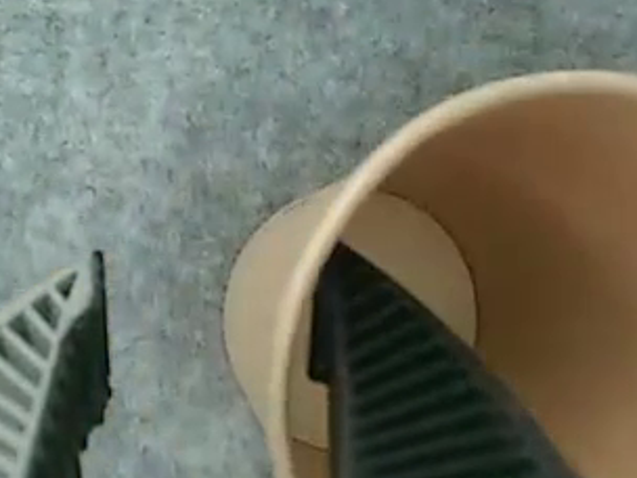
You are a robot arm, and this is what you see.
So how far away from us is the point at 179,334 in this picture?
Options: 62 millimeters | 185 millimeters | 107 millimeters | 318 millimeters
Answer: 185 millimeters
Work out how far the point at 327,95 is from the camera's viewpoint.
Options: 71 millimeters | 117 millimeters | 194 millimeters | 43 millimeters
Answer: 194 millimeters
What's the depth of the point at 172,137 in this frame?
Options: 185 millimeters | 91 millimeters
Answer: 185 millimeters
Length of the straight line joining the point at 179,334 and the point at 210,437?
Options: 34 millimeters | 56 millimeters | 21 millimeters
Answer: 21 millimeters
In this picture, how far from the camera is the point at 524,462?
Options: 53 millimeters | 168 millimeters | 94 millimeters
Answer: 94 millimeters
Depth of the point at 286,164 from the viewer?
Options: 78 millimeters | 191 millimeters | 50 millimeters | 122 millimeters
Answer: 191 millimeters
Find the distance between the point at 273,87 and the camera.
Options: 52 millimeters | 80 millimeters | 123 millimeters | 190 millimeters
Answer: 190 millimeters
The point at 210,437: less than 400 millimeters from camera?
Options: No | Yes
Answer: Yes
